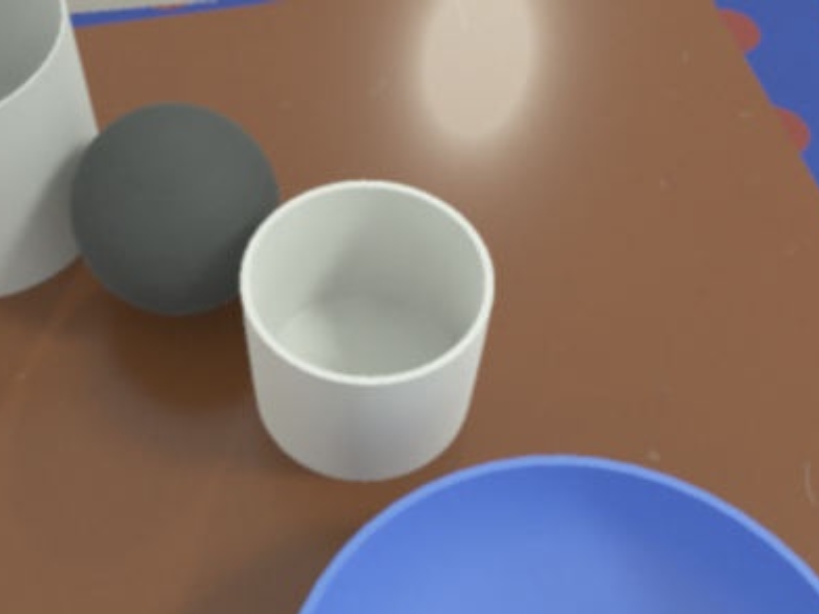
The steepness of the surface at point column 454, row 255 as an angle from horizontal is 90°.
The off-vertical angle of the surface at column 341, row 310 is 90°.
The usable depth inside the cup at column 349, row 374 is 53 mm.
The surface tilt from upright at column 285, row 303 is 1°.
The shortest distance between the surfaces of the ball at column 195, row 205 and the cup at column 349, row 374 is 6 mm.
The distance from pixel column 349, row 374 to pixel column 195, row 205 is 74 mm.
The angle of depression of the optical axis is 54°.
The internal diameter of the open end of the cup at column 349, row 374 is 66 mm.
